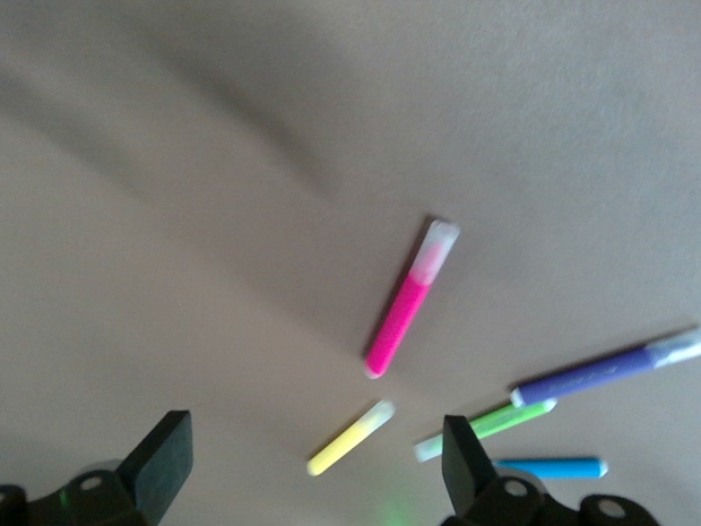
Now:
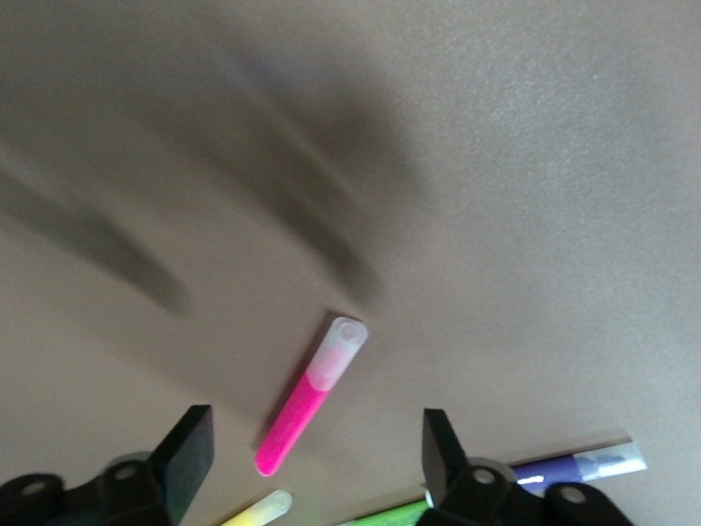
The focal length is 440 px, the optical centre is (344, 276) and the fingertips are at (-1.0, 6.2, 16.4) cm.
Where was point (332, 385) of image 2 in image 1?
[433, 278]
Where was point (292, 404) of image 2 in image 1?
[399, 301]
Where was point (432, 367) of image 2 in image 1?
[514, 262]
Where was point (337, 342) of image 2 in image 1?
[435, 239]
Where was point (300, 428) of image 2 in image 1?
[406, 324]
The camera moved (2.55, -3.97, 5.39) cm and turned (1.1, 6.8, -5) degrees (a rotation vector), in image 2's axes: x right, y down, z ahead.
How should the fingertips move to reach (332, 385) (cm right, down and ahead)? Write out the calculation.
In image 1: (433, 278)
Lens distortion: small
Corrected for the turn = (433, 278) rotated by (-1.1, -6.8, 5) degrees = (379, 292)
Shift in y = 292 − 385 = -93 px
Pixels from centre = 292 − 276 = 16 px
Depth = (focal length × move down − pixels from centre × move ahead) ÷ shift = (440 × (-3.97) − 16 × 5.39) ÷ (-93) = (-1746.8 − 86.24) ÷ (-93) = -1833.04 ÷ (-93) = 19.7 cm
Right of the camera = (x − centre x) × depth ÷ focal length = (332 − 344) × 19.7 ÷ 440 = -0.5 cm
Down from the camera = (y − centre y) × depth ÷ focal length = (385 − 276) × 19.7 ÷ 440 = 4.9 cm
Offset = (right, down, depth) − fingertips = (-0.5, 4.9, 19.7) − (-1.0, 6.2, 16.4) = (0.5, -1.3, 3.3) cm
Would closing now pinch that exact spot? no
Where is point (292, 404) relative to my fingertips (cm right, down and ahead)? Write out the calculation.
In image 1: (399, 301)
Lens distortion: small
Corrected for the turn = (399, 301) rotated by (-1.1, -6.8, 5) degrees = (344, 312)
Shift in y = 312 − 404 = -92 px
Pixels from centre = 312 − 276 = 36 px
Depth = (focal length × move down − pixels from centre × move ahead) ÷ shift = (440 × (-3.97) − 36 × 5.39) ÷ (-92) = (-1746.8 − 194.04) ÷ (-92) = -1940.84 ÷ (-92) = 21.1 cm
Right of the camera = (x − centre x) × depth ÷ focal length = (292 − 344) × 21.1 ÷ 440 = -2.5 cm
Down from the camera = (y − centre y) × depth ÷ focal length = (404 − 276) × 21.1 ÷ 440 = 6.1 cm
Offset = (right, down, depth) − fingertips = (-2.5, 6.1, 21.1) − (-1.0, 6.2, 16.4) = (-1.5, -0.1, 4.7) cm
Would closing now pinch that exact spot? no
